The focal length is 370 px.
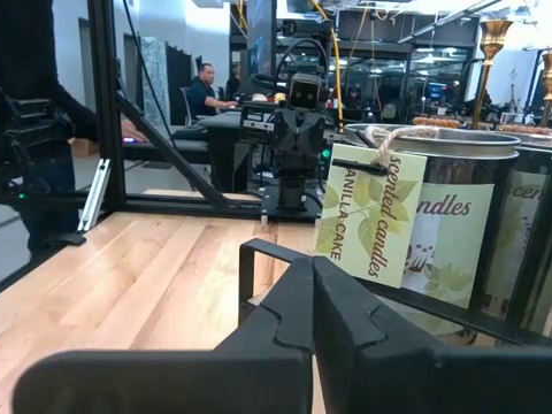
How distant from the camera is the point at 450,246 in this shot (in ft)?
0.48

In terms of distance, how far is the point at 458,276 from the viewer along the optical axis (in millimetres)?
151

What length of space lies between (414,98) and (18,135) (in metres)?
4.83

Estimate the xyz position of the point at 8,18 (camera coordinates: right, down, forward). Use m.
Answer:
(-0.499, -0.351, 0.690)

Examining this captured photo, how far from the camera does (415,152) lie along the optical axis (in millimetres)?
137

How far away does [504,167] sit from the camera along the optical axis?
0.14 meters

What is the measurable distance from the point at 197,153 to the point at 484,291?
3.835 feet

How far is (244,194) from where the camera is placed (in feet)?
2.99

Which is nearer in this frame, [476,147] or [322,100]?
[476,147]

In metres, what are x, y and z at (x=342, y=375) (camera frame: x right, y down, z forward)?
(0.013, 0.033, 0.072)

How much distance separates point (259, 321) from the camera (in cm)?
6.7

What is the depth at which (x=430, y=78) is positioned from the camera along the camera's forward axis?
4.72 meters

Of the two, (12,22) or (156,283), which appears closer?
(156,283)

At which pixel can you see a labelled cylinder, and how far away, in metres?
(450,217), 0.143 metres

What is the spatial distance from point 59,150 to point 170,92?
443.3 centimetres

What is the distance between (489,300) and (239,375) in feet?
0.53

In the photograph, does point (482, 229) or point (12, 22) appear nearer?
point (482, 229)

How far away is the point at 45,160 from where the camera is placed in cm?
77.4
